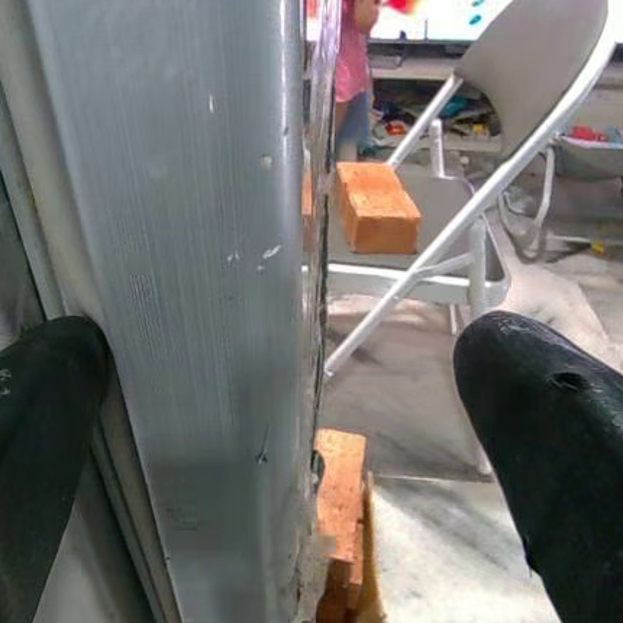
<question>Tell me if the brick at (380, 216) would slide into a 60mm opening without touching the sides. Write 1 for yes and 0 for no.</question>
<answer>0</answer>
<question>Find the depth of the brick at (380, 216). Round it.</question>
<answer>~86cm</answer>
